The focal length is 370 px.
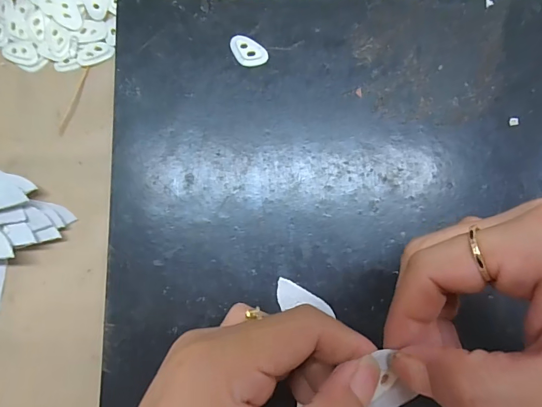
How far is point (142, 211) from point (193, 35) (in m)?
0.120

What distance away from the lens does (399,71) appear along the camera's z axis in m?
0.242

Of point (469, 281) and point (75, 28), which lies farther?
point (75, 28)

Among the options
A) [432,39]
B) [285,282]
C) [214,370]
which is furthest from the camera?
[432,39]

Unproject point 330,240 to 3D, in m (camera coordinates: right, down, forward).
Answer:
(0.037, 0.023, 0.229)

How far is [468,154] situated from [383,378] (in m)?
0.158

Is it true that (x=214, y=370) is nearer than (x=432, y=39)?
Yes

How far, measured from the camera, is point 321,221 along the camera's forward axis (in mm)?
230

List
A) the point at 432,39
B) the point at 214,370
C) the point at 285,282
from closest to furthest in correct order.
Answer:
1. the point at 214,370
2. the point at 285,282
3. the point at 432,39

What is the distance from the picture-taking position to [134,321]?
22.0cm

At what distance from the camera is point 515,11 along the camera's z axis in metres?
0.247

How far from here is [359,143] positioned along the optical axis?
23.6 cm

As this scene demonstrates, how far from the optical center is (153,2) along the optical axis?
0.246 m

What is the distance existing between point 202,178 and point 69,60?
13.5 cm

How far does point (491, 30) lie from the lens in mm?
245

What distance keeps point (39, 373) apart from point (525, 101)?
35.3 centimetres

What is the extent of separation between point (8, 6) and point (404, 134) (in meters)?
0.290

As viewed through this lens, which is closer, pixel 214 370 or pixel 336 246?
pixel 214 370

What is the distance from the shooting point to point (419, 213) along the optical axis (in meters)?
0.230

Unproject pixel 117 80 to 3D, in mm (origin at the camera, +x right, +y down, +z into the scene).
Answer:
(-98, -79, 240)

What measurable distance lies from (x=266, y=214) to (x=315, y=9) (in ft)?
0.459

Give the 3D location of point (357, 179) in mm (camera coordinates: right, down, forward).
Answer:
(54, -15, 233)

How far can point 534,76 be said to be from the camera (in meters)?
0.241
